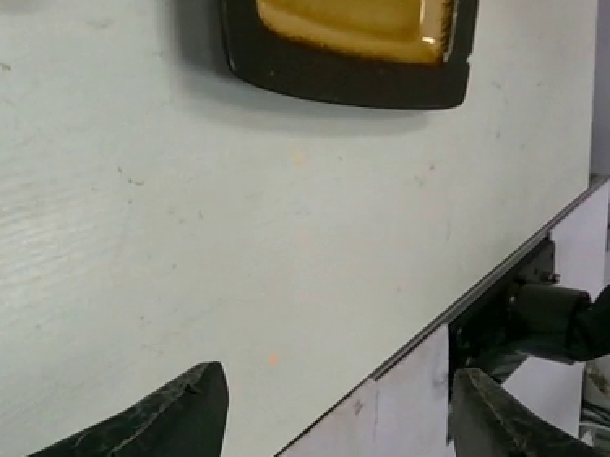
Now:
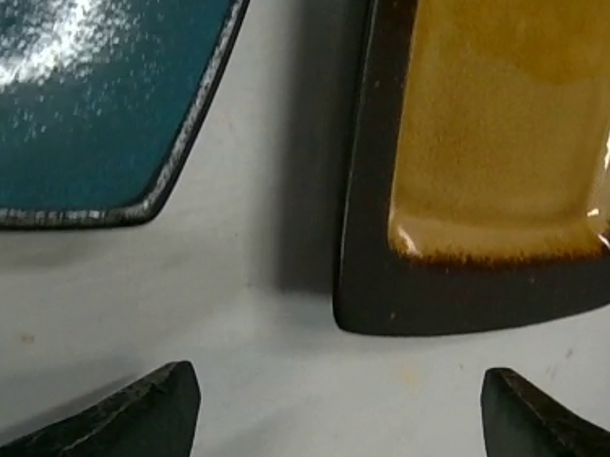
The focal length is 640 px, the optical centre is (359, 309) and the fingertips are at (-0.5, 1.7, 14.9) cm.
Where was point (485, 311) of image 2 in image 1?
[346, 89]
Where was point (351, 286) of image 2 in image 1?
[235, 38]
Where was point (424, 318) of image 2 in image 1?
[297, 82]
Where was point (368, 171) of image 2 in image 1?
out of view
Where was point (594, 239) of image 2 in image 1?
[429, 52]
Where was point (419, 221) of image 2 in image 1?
[282, 14]
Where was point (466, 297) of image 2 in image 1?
[328, 73]
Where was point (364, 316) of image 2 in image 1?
[248, 66]
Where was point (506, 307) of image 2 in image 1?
[363, 89]
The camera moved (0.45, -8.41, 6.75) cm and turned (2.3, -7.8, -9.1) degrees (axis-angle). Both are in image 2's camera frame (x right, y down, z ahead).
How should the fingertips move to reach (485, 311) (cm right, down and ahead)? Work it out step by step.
Match in image 1: (346, 89)
Lens distortion: small
Corrected for the turn = (346, 89) rotated by (-2.3, 7.8, 9.1) degrees = (466, 123)
Shift in y = 123 - 311 = -188 px
Pixels from centre = 123 - 309 = -186 px
Depth = (focal length × move down - pixels from centre × move ahead) / shift = (640 × (-8.41) - (-186) × 6.75) / (-188) = (-5382.4 - (-1255.5)) / (-188) = -4126.9 / (-188) = 22.0 cm
Right of the camera = (x - centre x) × depth / focal length = (485 - 359) × 22.0 / 640 = 4.3 cm
Down from the camera = (y - centre y) × depth / focal length = (311 - 309) × 22.0 / 640 = 0.1 cm
Offset = (right, down, depth) - fingertips = (4.3, 0.1, 22.0) - (-0.5, 1.7, 14.9) = (4.8, -1.6, 7.1) cm
If I closed now, would that point be between the fingertips? no
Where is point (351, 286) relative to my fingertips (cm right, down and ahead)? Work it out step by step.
Match in image 1: (235, 38)
Lens distortion: small
Corrected for the turn = (235, 38) rotated by (-2.3, 7.8, 9.1) degrees = (365, 62)
Shift in y = 62 - 286 = -224 px
Pixels from centre = 62 - 309 = -247 px
Depth = (focal length × move down - pixels from centre × move ahead) / shift = (640 × (-8.41) - (-247) × 6.75) / (-224) = (-5382.4 - (-1667.25)) / (-224) = -3715.15 / (-224) = 16.6 cm
Right of the camera = (x - centre x) × depth / focal length = (351 - 359) × 16.6 / 640 = -0.2 cm
Down from the camera = (y - centre y) × depth / focal length = (286 - 309) × 16.6 / 640 = -0.6 cm
Offset = (right, down, depth) - fingertips = (-0.2, -0.6, 16.6) - (-0.5, 1.7, 14.9) = (0.3, -2.3, 1.7) cm
If I closed now, would that point be between the fingertips? no
